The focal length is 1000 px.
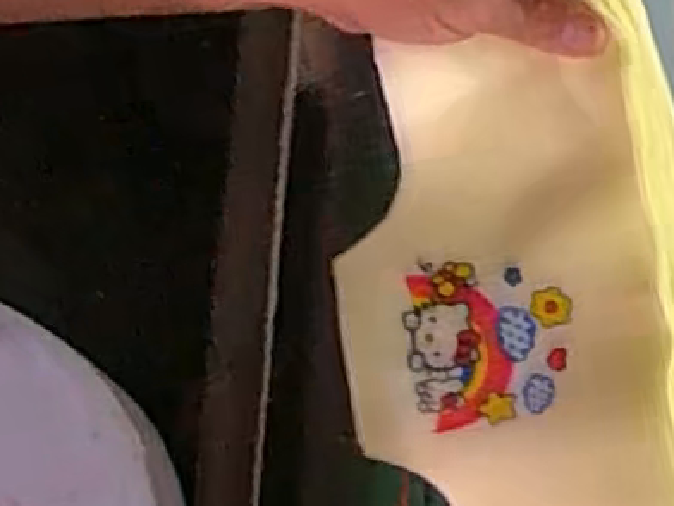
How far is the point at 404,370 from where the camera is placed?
0.475 metres

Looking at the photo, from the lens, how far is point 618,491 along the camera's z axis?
427 millimetres

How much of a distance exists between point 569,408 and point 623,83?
0.480 feet

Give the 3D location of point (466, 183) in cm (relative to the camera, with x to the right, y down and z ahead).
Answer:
(6.0, -3.2, 46.0)

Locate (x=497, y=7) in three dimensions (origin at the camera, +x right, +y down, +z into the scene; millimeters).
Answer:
(69, -105, 428)

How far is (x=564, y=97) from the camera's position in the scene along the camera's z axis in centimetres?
43.5

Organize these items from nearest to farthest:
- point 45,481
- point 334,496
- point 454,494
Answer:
point 45,481 → point 454,494 → point 334,496

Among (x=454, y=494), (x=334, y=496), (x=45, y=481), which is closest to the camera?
(x=45, y=481)

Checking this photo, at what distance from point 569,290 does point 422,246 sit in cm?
7.2

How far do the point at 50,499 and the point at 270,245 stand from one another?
246 millimetres

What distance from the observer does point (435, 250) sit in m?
0.468

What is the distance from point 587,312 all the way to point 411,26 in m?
0.150

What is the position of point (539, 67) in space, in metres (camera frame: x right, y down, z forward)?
(0.089, -0.081, 0.437)

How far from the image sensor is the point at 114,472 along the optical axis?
48.4 cm

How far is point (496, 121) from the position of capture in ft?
1.473

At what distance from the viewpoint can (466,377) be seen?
0.467 m

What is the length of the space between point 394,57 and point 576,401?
17.7 centimetres

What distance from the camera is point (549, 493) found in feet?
1.452

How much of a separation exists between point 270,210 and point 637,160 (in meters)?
0.260

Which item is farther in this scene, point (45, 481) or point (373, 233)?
point (373, 233)

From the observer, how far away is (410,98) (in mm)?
459

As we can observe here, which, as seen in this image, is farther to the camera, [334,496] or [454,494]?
[334,496]

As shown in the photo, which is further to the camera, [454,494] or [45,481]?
[454,494]
